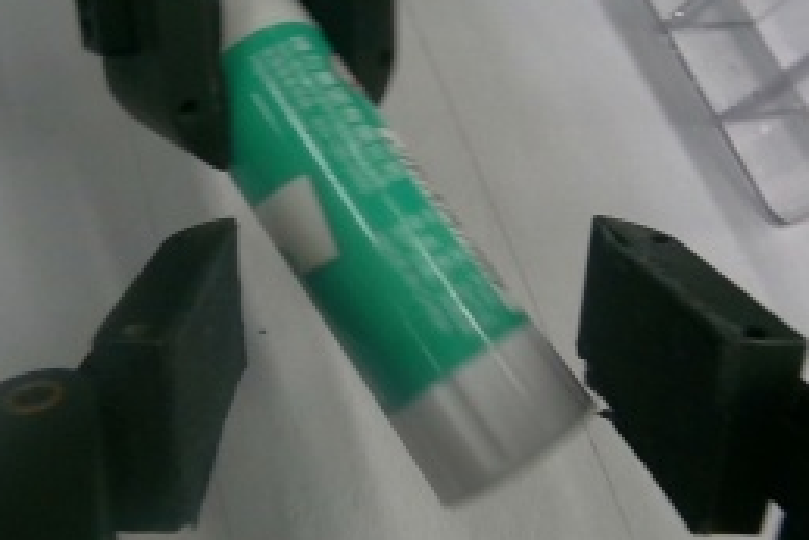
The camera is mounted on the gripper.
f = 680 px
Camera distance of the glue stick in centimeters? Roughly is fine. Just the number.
9
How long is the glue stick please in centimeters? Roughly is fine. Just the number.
8
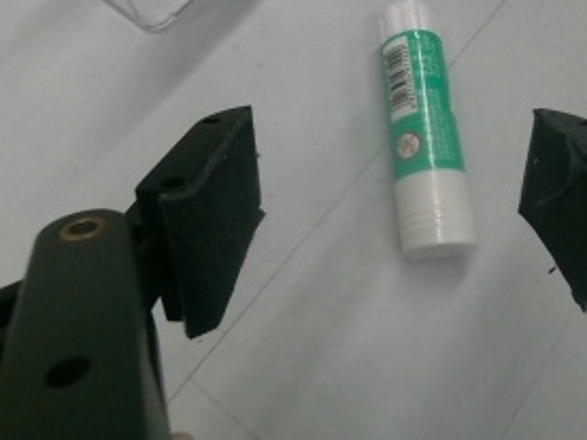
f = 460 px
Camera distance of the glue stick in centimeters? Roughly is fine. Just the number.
15
